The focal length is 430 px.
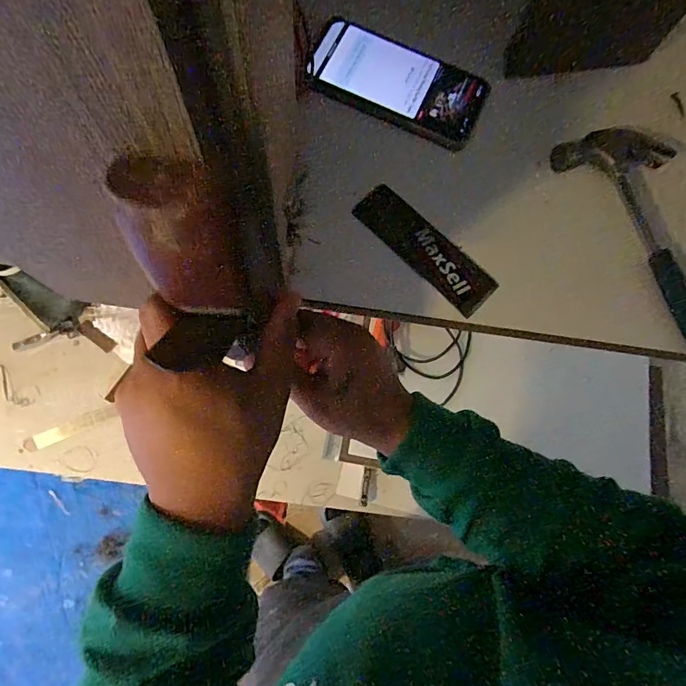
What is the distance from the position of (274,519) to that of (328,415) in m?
0.943

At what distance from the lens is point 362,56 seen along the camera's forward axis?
15.47 inches

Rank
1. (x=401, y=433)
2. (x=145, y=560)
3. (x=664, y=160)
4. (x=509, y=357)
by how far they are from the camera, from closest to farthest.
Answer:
(x=145, y=560), (x=401, y=433), (x=664, y=160), (x=509, y=357)

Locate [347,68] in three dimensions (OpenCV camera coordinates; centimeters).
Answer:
(0.4, -25.1, 39.0)

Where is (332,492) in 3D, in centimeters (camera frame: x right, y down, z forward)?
(-2.3, 30.8, 88.0)

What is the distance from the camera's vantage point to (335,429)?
12.97 inches

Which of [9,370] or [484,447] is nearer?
[484,447]

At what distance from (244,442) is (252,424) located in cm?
1.1

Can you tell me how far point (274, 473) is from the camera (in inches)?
34.17

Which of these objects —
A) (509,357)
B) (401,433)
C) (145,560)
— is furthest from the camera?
(509,357)

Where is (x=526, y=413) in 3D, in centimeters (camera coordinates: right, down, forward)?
(34.8, 13.4, 80.8)

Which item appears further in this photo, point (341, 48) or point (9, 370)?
point (9, 370)

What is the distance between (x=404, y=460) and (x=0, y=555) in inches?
77.04

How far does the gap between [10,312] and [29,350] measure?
0.084m

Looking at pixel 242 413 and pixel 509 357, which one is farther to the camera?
pixel 509 357

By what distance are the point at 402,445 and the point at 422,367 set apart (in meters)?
0.617

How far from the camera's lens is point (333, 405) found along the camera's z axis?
0.329 meters

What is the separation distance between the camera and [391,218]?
1.200ft

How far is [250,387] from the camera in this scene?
0.812 feet

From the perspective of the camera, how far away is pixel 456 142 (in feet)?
1.235

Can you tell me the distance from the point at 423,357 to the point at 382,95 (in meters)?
0.600

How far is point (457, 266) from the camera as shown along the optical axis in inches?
14.04

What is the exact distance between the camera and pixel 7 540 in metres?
1.615
